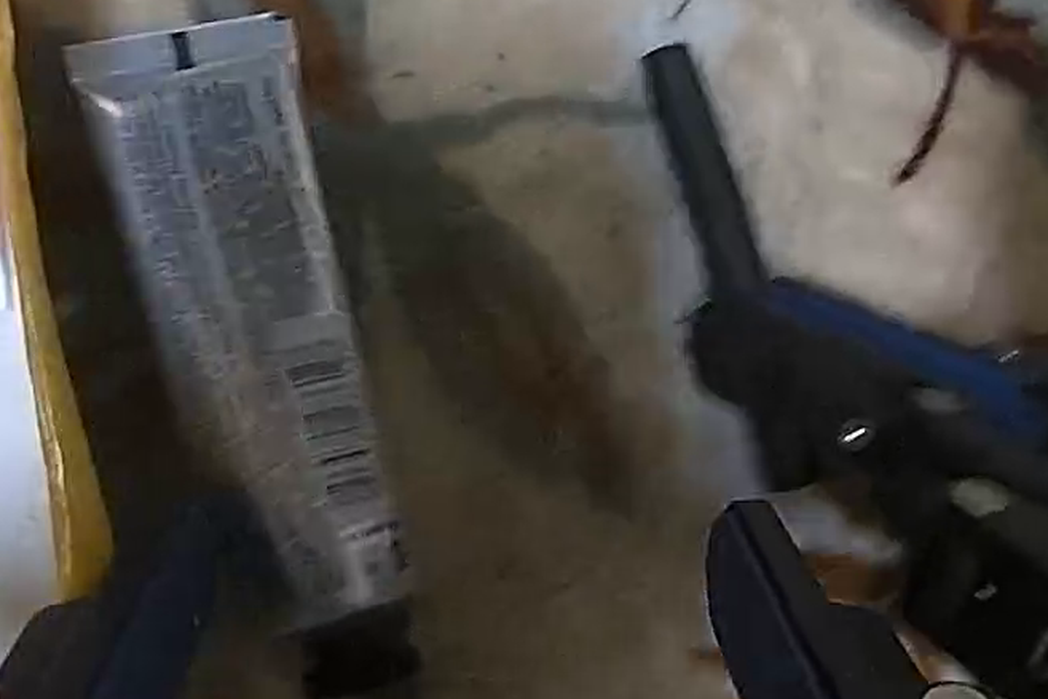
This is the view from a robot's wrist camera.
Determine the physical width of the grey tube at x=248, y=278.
2.7 centimetres.
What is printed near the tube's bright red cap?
The cap is black, not red, and there is a barcode printed near it.
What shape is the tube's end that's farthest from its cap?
Flat and straight-edged
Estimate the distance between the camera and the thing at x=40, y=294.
10.7 centimetres.
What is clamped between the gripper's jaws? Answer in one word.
Nothing
